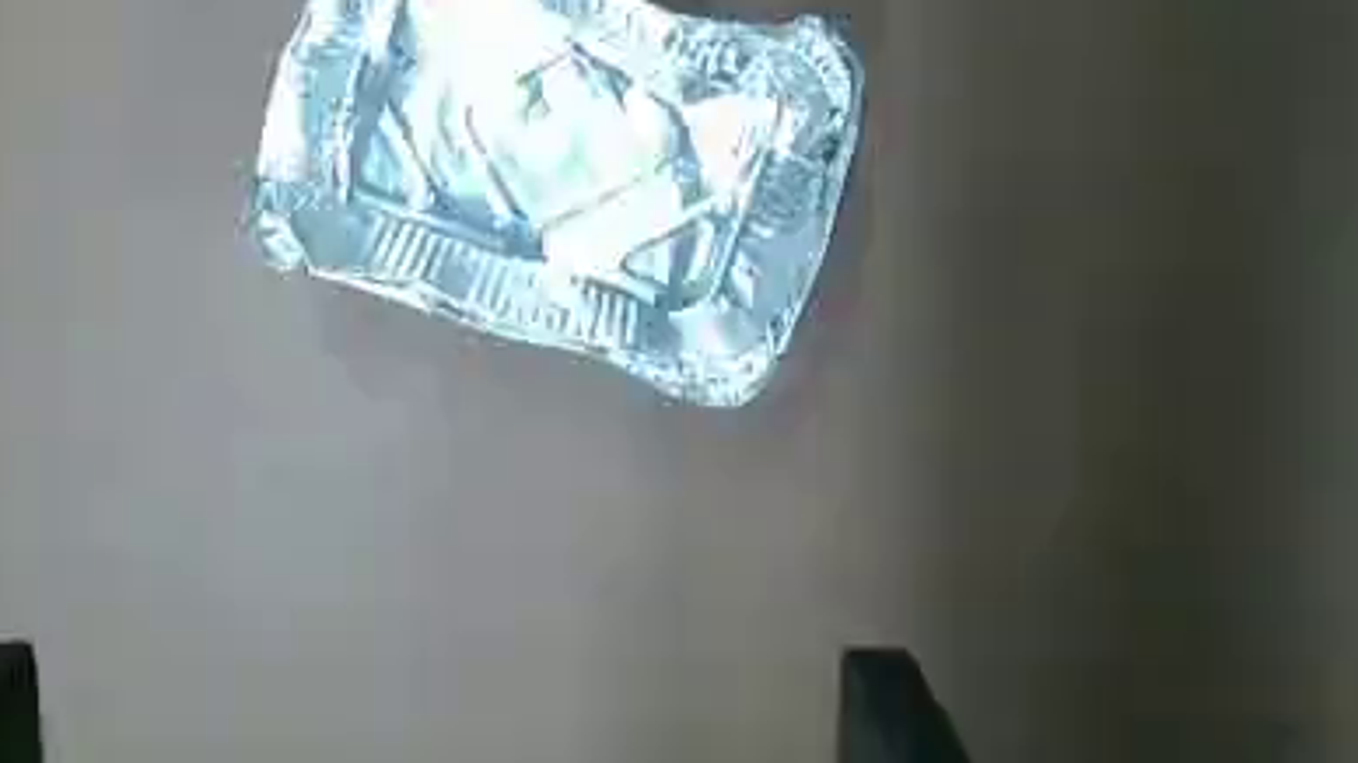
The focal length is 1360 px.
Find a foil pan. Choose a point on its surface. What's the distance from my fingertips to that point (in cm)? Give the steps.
Where the fingertips would meet: at (448, 670), depth ≈ 15.6 cm
Foil pan: at (558, 148), depth ≈ 56.3 cm
Forward = object depth − fingertip depth = 56.3 − 15.6 = 40.7 cm
Right of the fingertips ≈ 2.4 cm
Down from the fingertips ≈ -8.4 cm
Distance = √(forward² + right² + down²) = √(40.7² + 2.4² + (-8.4)²) = 41.6 cm
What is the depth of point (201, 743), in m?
0.64
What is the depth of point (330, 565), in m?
0.62
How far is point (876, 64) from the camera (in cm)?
56.3
